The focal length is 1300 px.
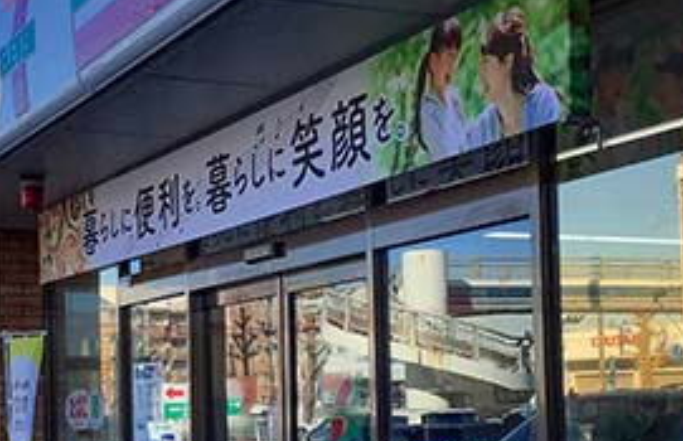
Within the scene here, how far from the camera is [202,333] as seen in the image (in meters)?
6.81

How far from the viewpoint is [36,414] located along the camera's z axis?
28.7 ft

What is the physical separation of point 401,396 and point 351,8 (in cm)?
169

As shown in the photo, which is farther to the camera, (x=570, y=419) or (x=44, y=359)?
(x=44, y=359)

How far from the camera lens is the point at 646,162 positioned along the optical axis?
430 centimetres

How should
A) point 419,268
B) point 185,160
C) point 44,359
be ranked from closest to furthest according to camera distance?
point 419,268 → point 185,160 → point 44,359

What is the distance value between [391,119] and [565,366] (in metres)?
1.07

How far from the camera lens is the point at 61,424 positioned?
8.71 metres

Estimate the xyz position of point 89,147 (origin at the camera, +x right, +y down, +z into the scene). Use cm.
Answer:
(-128, -37, 652)

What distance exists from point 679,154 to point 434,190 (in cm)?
112

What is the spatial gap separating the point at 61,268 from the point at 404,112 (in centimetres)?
421

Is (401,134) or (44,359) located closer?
(401,134)

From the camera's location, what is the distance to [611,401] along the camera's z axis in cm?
431

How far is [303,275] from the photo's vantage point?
5962mm

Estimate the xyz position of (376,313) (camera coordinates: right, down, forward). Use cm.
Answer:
(14, 38, 537)

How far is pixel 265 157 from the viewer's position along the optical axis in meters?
5.73

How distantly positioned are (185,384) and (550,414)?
295 cm

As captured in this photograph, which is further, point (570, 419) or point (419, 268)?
point (419, 268)

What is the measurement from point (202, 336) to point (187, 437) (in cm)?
55

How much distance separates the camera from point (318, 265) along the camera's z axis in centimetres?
583

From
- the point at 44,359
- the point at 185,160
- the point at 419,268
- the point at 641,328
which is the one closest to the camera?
the point at 641,328

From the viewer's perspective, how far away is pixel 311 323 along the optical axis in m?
5.92

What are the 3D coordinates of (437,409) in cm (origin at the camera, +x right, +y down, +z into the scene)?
(36, 73, 504)
